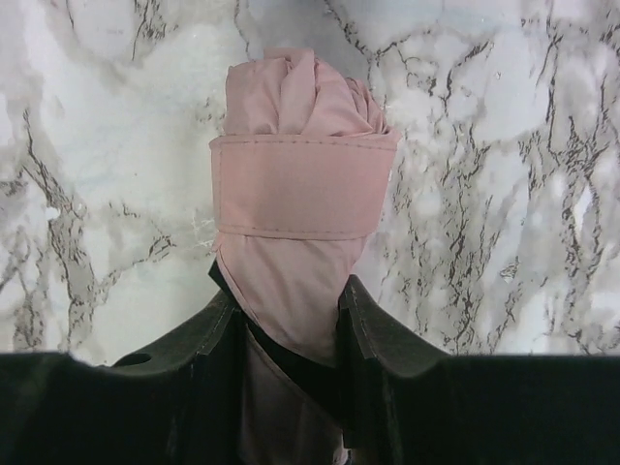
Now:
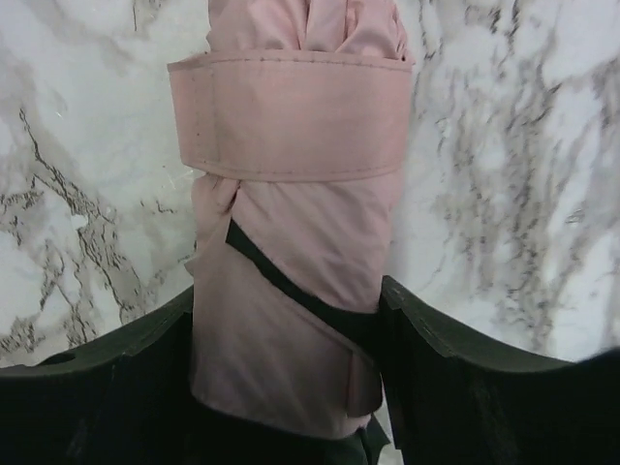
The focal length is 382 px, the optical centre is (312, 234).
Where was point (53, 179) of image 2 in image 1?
[38, 173]
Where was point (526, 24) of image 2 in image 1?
[458, 93]
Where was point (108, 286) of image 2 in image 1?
[65, 279]
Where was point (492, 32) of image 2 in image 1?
[429, 95]
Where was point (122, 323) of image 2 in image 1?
[71, 317]
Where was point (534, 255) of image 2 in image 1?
[469, 304]
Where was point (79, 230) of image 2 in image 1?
[50, 221]
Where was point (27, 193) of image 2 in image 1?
[13, 182]
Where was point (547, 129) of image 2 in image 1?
[479, 184]
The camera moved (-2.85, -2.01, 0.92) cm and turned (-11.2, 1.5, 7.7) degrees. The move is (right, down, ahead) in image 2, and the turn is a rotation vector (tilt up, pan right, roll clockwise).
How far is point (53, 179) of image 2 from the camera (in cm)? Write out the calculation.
In image 1: (38, 173)
Lens distortion: small
Corrected for the turn = (38, 173) rotated by (11.2, -1.5, -7.7) degrees = (-1, 133)
Disparity in x = -1 - 53 = -54 px
Pixels from centre = -1 - 312 = -313 px
Depth = (focal length · move right - pixels from centre · move ahead) / disparity = (382 · (-2.85) - (-313) · 0.92) / (-54) = (-1088.7 - (-287.96)) / (-54) = -800.74 / (-54) = 14.8 cm
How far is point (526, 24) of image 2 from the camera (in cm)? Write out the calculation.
In image 1: (458, 93)
Lens distortion: small
Corrected for the turn = (458, 93) rotated by (11.2, -1.5, -7.7) degrees = (434, -18)
Disparity in x = 434 - 526 = -92 px
Pixels from centre = 434 - 312 = 122 px
Depth = (focal length · move right - pixels from centre · move ahead) / disparity = (382 · (-2.85) - 122 · 0.92) / (-92) = (-1088.7 - 112.24) / (-92) = -1200.94 / (-92) = 13.1 cm
